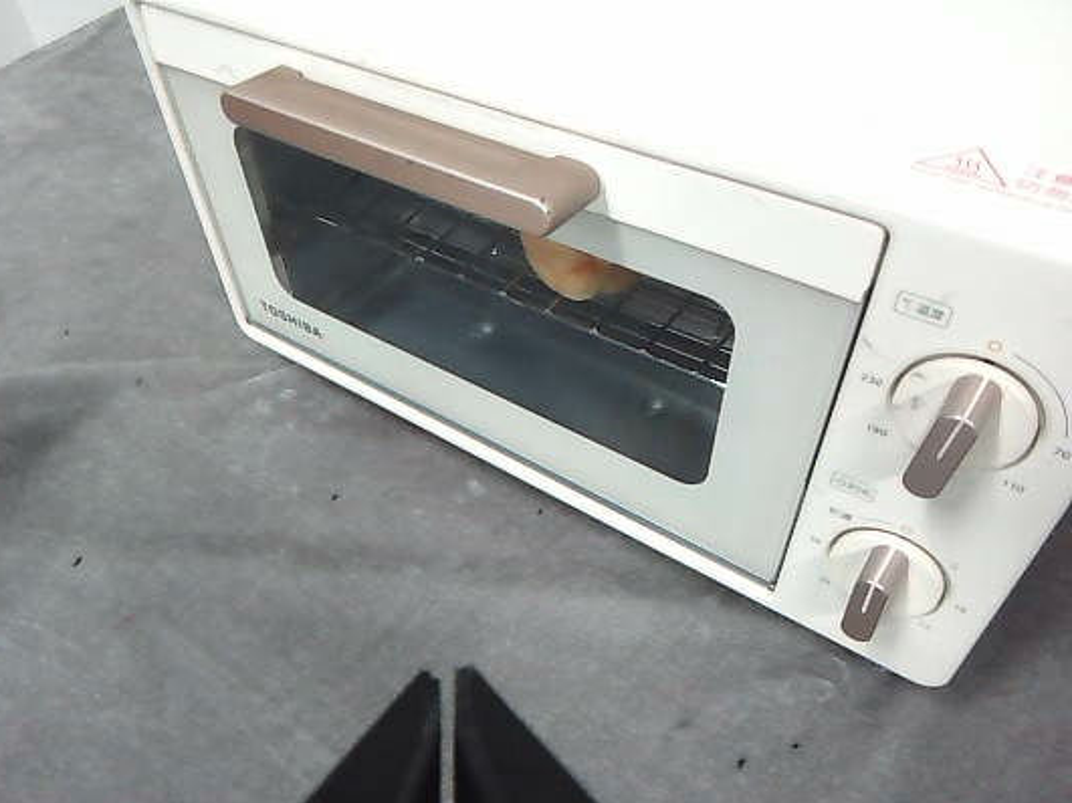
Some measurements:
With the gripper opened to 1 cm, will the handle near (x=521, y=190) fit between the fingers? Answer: no
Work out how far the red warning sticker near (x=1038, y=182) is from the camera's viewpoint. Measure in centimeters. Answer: about 21.2 cm
